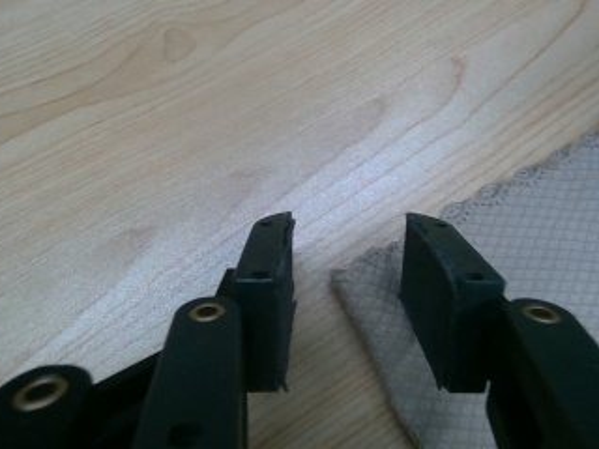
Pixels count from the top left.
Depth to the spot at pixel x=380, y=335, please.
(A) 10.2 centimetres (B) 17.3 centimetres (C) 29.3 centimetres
A
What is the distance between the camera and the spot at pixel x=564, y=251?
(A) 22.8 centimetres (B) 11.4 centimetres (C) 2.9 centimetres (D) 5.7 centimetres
B
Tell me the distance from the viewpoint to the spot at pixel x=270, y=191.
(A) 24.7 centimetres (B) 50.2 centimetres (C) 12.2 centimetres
C
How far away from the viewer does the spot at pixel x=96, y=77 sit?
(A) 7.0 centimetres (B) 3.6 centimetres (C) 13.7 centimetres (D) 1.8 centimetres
C
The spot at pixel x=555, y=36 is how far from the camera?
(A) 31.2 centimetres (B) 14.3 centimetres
B
